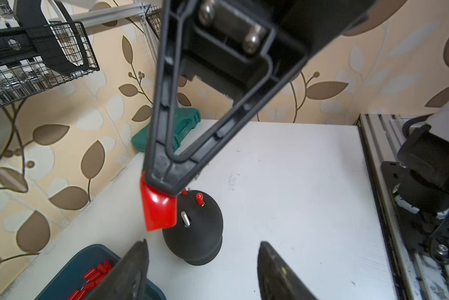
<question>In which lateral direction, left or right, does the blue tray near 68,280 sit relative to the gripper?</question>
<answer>Left.</answer>
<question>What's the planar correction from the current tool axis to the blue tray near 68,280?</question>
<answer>Left by 26.1 centimeters, then down by 27.4 centimeters.</answer>
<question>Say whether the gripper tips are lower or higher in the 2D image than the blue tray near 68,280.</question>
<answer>Higher.</answer>
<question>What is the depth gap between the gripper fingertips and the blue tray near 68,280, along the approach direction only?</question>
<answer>Approximately 13.3 centimeters.</answer>
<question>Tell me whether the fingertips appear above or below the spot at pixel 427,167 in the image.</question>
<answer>Below.</answer>
